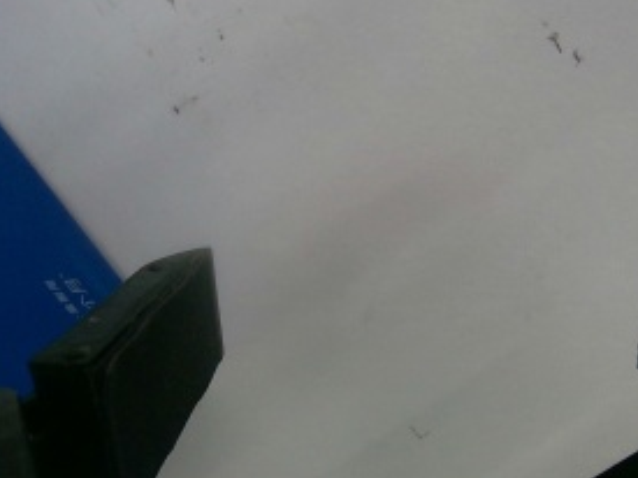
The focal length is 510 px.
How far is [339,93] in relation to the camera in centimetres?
19.0

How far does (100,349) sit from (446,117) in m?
0.154

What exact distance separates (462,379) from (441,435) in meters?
0.026

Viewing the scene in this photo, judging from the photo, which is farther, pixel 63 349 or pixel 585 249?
pixel 585 249

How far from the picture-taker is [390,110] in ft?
0.619

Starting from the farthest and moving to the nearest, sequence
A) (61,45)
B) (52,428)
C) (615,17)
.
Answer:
1. (61,45)
2. (615,17)
3. (52,428)

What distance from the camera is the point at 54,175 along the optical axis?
0.207 meters

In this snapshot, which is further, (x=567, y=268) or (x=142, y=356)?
(x=567, y=268)

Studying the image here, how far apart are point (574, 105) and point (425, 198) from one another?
0.218 ft

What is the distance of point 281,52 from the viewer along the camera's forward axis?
19.0cm

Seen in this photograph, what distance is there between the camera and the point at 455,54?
183 millimetres

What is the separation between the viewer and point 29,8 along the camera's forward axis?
198mm

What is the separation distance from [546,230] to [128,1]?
17.9cm

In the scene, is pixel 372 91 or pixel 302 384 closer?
pixel 372 91

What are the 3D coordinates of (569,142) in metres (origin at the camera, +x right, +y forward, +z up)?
(0.096, 0.183, 0.037)

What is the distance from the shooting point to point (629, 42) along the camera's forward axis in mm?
175

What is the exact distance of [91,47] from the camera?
0.198 m

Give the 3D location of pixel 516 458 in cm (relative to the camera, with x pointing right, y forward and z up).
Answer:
(8.4, 20.4, -9.3)

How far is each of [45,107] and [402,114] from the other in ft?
0.444

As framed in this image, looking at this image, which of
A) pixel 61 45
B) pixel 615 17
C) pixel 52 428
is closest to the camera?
pixel 52 428

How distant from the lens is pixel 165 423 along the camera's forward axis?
82 millimetres

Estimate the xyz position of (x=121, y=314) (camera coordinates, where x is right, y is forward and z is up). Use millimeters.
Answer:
(-29, 78, -11)

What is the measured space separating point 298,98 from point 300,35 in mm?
23
